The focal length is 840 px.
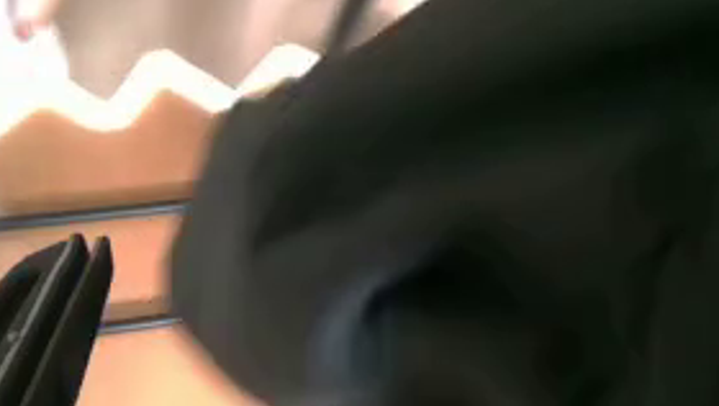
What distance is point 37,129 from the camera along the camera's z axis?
121.5 cm

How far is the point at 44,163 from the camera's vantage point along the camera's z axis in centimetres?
120.1

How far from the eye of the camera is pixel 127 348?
3.743 feet

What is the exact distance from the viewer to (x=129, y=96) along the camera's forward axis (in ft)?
4.149

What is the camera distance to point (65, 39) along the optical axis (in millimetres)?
985

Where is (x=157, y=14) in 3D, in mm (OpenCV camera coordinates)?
(-266, -247, 1141)

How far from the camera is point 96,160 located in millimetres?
1221

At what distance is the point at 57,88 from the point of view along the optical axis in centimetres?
124.4

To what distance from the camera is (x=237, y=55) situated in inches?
44.75

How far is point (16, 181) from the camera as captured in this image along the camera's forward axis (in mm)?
1181
